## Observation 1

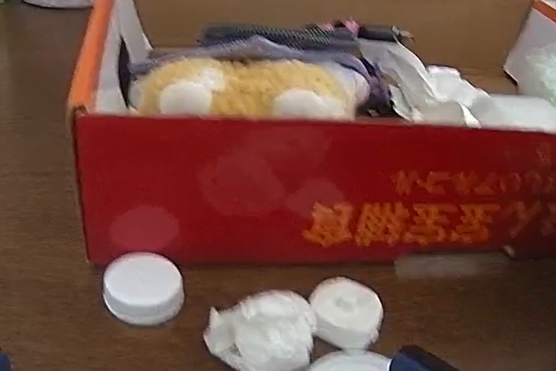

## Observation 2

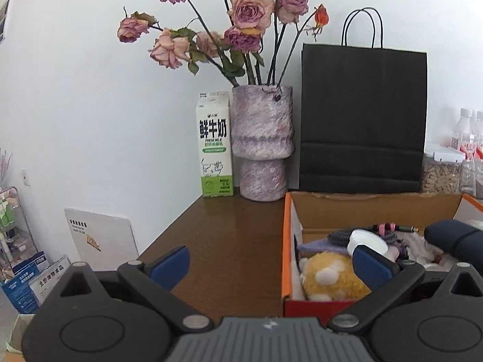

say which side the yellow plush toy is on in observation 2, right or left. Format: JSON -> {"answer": "right"}
